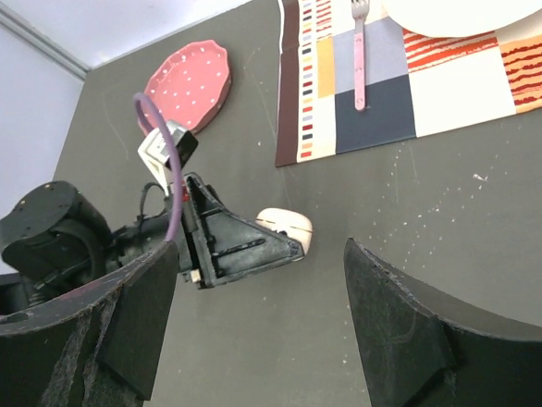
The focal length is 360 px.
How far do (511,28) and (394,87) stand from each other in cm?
12.8

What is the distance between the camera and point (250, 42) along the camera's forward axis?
0.59 metres

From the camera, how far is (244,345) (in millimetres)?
408

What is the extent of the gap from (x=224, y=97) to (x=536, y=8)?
39.4 centimetres

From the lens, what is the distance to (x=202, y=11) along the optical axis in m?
0.69

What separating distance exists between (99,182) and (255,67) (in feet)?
1.17

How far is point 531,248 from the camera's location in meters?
0.31

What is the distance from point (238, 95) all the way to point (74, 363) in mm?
529

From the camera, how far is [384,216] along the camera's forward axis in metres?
0.38

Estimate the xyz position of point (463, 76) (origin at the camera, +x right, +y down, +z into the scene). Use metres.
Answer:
(0.208, -0.137, 0.387)

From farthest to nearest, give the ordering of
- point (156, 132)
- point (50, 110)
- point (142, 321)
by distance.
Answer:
point (50, 110)
point (156, 132)
point (142, 321)

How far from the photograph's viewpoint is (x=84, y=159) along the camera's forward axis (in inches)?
28.47

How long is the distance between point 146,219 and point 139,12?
0.57m

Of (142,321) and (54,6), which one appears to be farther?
(54,6)

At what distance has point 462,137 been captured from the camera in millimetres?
368

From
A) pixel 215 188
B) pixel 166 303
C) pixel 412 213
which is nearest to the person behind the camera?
pixel 166 303

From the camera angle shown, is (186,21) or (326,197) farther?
(186,21)

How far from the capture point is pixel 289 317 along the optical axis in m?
0.39

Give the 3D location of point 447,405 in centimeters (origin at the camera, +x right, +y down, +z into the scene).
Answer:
(3.4, 3.8, 6.9)

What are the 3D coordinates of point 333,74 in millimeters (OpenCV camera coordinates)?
(83, -171, 479)

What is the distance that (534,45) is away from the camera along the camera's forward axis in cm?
36.0

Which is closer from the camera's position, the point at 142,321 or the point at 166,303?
the point at 142,321

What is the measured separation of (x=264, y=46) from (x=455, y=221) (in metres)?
0.39
